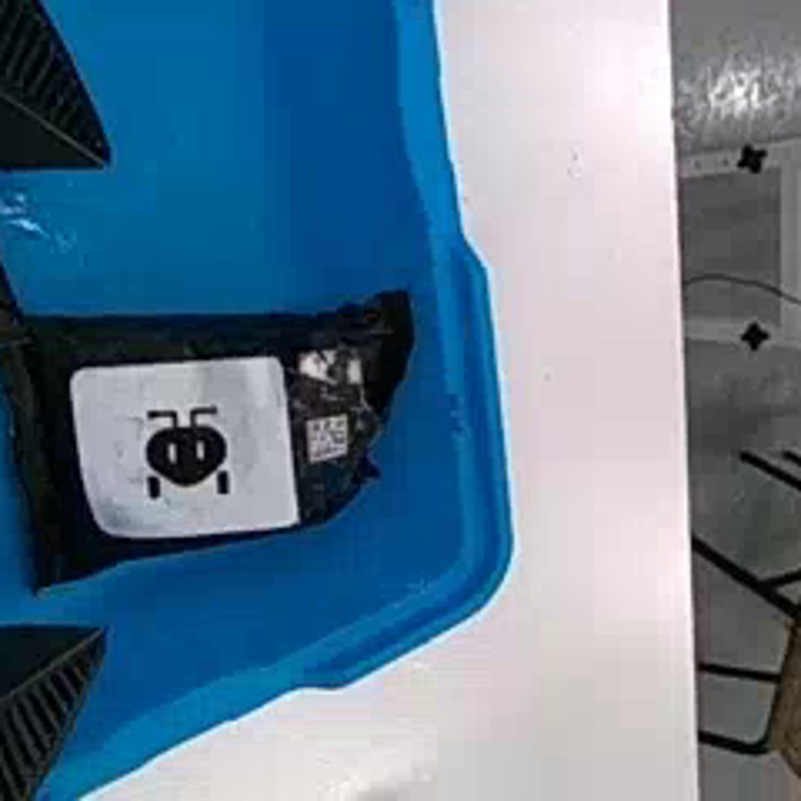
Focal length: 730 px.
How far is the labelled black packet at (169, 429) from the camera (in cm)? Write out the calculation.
Actual span: about 12.2 cm
Edges: (16, 457), (391, 391)
Apparent span = sqrt((391 - 16)^2 + (457 - 391)^2) = 381 px
Distance from the camera = focal length * actual span / apparent span = 730 * 12.2 / 381 = 23.4 cm
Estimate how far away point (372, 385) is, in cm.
24.7
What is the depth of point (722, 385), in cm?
172.8
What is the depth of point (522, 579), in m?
0.369
